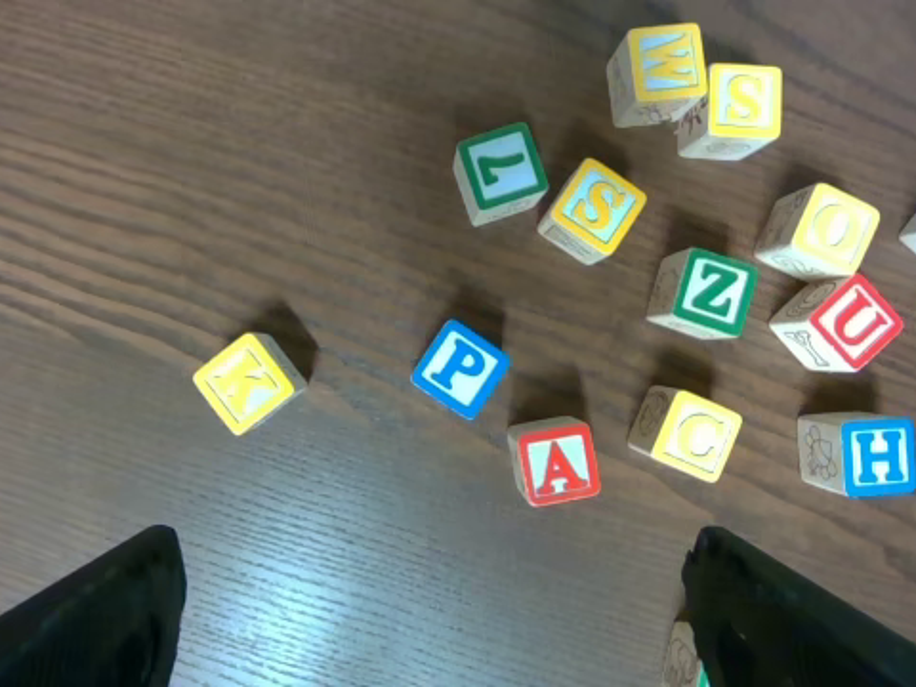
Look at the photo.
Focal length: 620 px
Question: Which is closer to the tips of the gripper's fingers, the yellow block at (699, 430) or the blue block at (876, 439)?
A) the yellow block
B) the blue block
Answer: A

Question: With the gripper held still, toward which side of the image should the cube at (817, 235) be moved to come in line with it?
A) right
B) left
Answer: B

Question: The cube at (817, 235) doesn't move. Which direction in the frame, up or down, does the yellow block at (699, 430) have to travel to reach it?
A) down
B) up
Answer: B

